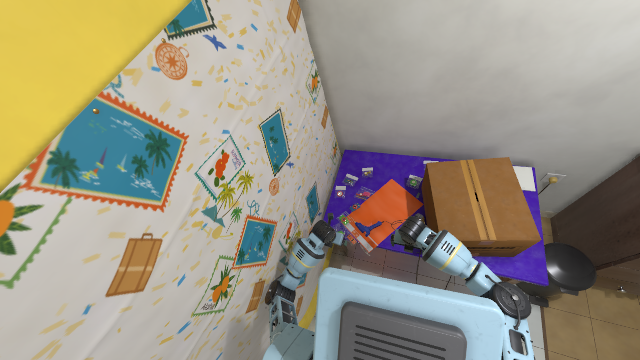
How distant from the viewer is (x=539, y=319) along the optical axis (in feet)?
4.89

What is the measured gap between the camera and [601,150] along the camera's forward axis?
3.847 ft

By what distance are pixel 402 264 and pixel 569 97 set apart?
1338 mm

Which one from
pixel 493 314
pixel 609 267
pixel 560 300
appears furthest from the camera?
pixel 560 300

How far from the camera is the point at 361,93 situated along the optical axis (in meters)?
1.30

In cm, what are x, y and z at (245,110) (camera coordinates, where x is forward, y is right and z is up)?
(76.6, -23.3, 21.8)

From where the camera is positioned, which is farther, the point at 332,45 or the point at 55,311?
the point at 332,45

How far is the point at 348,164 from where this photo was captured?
5.439 feet

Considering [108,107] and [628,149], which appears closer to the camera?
[108,107]

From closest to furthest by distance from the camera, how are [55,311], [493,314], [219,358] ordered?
[493,314] < [55,311] < [219,358]

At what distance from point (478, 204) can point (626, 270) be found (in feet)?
2.81

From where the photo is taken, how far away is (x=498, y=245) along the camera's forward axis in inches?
40.66

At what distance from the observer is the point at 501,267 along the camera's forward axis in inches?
45.25

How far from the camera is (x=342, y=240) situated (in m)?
1.06

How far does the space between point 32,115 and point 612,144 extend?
193.4 centimetres

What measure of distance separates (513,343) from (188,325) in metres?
0.86

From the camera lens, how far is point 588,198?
55.34 inches

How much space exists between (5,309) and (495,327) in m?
0.75

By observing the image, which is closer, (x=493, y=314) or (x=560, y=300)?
(x=493, y=314)

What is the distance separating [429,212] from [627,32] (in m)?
0.89

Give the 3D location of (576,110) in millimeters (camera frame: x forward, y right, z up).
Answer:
(1043, 1094, 296)

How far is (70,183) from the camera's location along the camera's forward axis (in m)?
0.40

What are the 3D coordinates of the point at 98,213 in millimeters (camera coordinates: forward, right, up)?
(439, -398, -60)
